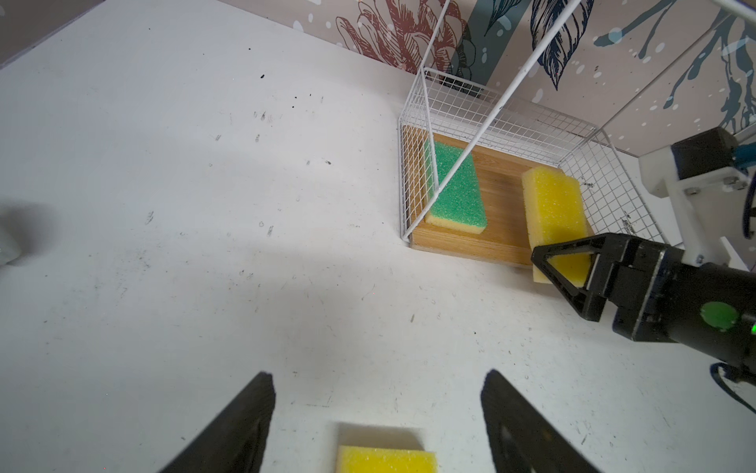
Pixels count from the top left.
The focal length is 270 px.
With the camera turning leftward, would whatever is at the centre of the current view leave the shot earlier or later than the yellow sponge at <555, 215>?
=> later
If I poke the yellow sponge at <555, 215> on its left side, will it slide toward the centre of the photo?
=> no
